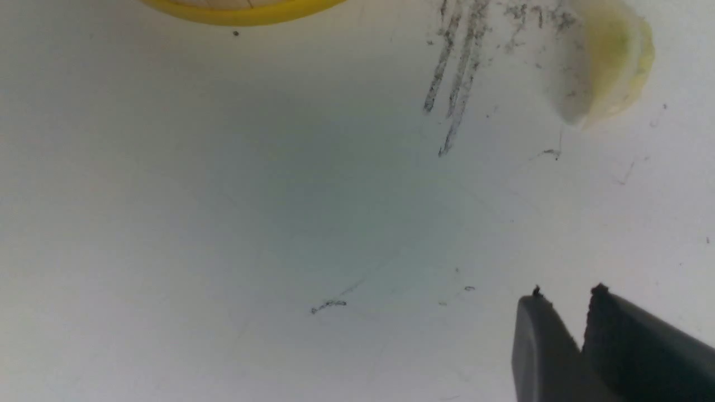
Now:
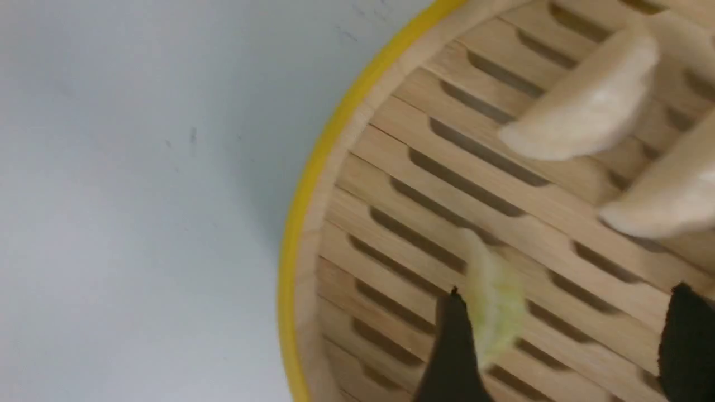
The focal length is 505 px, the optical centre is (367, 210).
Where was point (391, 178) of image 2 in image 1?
out of view
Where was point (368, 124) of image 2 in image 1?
out of view
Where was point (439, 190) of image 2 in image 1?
out of view
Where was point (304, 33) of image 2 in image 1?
out of view
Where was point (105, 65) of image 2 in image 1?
out of view
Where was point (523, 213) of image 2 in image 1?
out of view
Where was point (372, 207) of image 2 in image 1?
out of view
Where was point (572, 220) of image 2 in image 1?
out of view
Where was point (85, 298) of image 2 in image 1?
out of view
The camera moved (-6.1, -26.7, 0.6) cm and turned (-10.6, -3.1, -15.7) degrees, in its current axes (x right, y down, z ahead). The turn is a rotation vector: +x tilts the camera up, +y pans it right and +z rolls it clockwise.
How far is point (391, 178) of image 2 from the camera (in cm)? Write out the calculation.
In image 1: out of view, so can't triangulate
Depth by eye: about 19.8 cm
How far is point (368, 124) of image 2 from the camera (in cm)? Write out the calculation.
In image 1: out of view, so can't triangulate
Depth by eye: about 19.2 cm
